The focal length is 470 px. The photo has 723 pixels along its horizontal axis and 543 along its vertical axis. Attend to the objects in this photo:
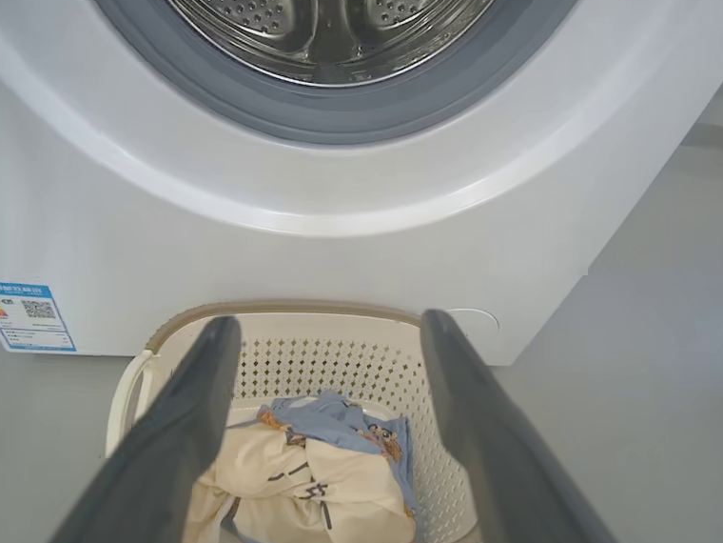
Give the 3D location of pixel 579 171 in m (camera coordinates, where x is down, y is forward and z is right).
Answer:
(-0.080, 0.379, 0.176)

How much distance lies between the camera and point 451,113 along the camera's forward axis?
13.71 inches

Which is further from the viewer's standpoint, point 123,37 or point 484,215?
point 484,215

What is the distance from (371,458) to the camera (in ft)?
1.269

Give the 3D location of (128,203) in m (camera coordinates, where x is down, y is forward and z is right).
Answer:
(-0.051, 0.345, -0.176)

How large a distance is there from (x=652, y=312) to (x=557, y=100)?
0.517m

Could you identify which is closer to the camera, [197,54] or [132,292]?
[197,54]

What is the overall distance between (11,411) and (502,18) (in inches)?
21.87

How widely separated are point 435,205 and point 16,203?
324 mm

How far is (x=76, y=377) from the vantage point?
485 millimetres

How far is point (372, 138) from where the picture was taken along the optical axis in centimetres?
35.5

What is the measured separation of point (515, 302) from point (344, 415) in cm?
21.1

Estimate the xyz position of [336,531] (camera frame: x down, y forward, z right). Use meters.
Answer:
(0.189, 0.352, -0.019)

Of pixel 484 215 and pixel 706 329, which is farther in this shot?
pixel 706 329

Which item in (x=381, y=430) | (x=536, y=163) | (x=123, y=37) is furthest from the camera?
(x=381, y=430)

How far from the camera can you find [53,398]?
1.526 feet

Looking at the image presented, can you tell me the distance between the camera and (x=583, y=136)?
1.166 ft

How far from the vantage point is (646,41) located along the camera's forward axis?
0.319 metres

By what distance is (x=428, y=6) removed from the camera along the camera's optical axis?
0.354 m

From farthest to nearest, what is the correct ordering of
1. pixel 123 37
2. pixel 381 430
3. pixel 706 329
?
pixel 706 329
pixel 381 430
pixel 123 37

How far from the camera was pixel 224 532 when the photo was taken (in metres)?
0.412

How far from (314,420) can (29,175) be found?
289mm

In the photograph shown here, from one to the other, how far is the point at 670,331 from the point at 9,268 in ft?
2.694
